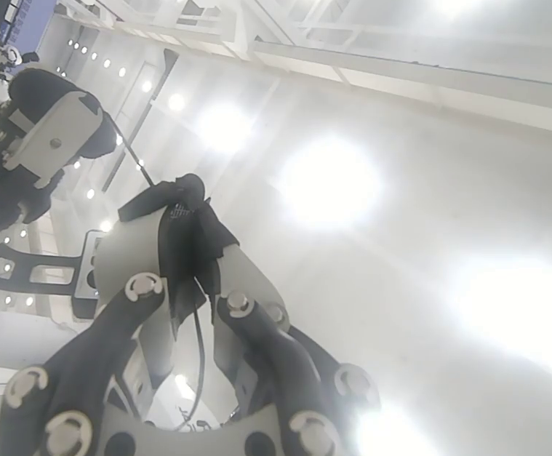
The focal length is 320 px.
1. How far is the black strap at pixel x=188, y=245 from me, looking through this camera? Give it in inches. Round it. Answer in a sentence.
The black strap at pixel x=188, y=245 has a depth from the camera of 5 in.
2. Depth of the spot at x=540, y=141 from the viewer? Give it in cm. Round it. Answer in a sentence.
The spot at x=540, y=141 has a depth from the camera of 357 cm.
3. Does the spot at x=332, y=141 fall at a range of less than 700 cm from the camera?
Yep
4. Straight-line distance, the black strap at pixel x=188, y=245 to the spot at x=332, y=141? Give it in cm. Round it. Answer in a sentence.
The actual distance between the black strap at pixel x=188, y=245 and the spot at x=332, y=141 is close to 462 cm.
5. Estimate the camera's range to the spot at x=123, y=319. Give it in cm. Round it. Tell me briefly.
The spot at x=123, y=319 is at a depth of 8 cm.
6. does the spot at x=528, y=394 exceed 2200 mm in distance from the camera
Yep
